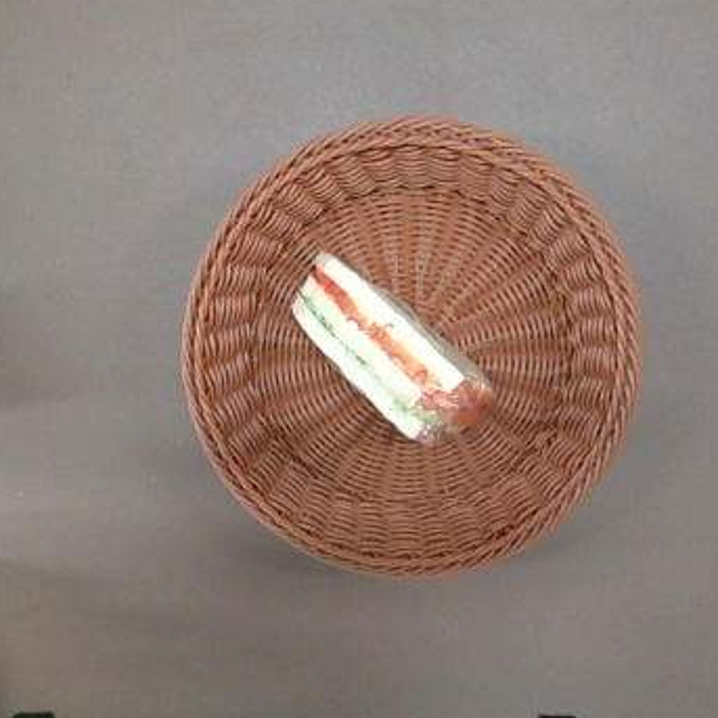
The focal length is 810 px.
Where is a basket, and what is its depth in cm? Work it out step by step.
Location: (438, 206)
Edges: (183, 346), (639, 346)
Size in pixels = 639 - 183 = 456 px
Real size ≈ 28.9 cm
Distance from the camera = focal length × real size / size in pixels = 810 × 28.9 / 456 = 51.3 cm
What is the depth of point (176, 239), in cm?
56.0
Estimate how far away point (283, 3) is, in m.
0.520
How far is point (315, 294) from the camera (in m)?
0.505
